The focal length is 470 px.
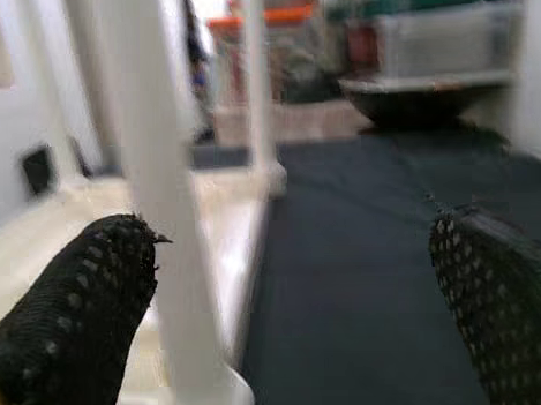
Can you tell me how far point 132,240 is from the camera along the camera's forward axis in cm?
9.0

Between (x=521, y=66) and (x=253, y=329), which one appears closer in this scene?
(x=253, y=329)

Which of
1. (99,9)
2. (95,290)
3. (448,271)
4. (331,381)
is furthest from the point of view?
(331,381)

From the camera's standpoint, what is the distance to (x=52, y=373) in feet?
0.194

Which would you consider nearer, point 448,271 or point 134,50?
point 448,271

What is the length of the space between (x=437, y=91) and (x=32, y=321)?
3.328ft

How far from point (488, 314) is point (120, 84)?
0.152 m

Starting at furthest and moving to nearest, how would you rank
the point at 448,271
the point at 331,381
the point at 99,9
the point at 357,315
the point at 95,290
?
the point at 357,315 > the point at 331,381 > the point at 99,9 > the point at 448,271 > the point at 95,290

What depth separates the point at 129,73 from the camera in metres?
0.179

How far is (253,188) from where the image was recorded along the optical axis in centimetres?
67.8

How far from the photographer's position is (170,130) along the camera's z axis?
19.4cm

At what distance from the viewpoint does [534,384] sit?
6.8 cm

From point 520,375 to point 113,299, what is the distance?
2.53 inches

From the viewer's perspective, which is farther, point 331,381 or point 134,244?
point 331,381

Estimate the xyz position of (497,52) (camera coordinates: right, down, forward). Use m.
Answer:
(0.442, -0.291, 0.943)

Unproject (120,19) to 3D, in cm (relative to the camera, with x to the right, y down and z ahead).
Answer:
(-5.5, -6.7, 17.2)

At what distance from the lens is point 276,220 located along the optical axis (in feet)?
2.018

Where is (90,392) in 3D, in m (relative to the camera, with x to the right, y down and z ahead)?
(-0.026, 0.028, 0.068)

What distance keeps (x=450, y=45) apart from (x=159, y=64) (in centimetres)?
90.3

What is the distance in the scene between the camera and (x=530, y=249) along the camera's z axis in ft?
0.247

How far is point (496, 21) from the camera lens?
922mm

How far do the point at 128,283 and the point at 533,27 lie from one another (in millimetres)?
968

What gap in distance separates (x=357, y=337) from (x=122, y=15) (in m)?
0.303
